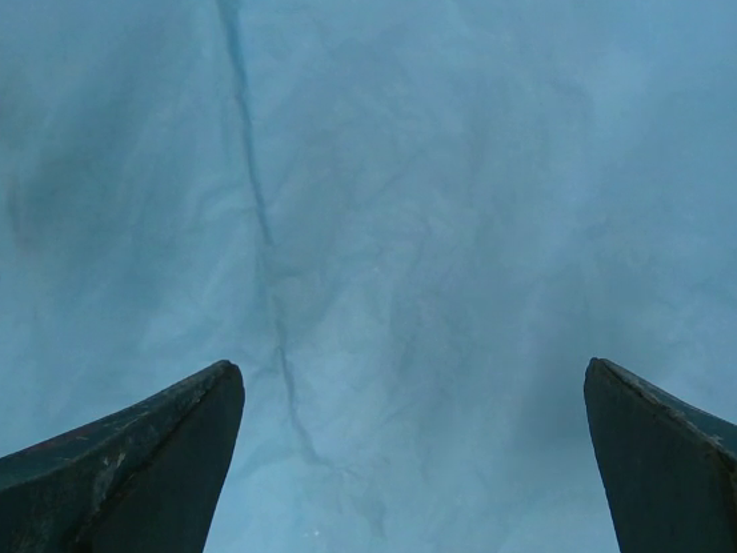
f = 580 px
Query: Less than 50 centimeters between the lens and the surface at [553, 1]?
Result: yes
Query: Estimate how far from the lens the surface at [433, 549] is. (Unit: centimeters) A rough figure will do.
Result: The surface at [433, 549] sits about 22 centimeters away.
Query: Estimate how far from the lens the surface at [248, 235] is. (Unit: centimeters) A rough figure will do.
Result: That's 26 centimeters.
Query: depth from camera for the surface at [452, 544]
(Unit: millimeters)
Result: 217 millimeters or so.
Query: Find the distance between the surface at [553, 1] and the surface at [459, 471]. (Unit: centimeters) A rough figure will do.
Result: Roughly 19 centimeters in a straight line.
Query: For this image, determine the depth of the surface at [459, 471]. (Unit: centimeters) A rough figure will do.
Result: 22 centimeters.
